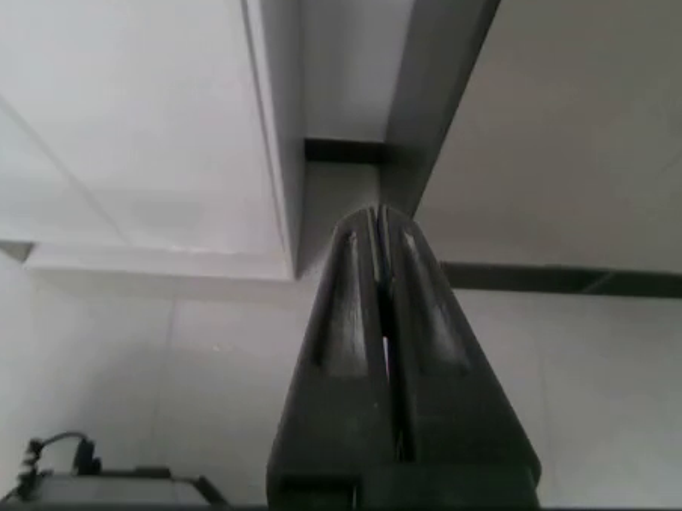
Distance between point (35, 229) and point (524, 299) please
Use millimeters.
1038

How far is point (367, 157) from me, looking through this camera, in millimeters?
1215

How far back from the lens is point (488, 297), in millimeters?
1133

At what distance from the camera does point (5, 217) appear, in millimeters?
892

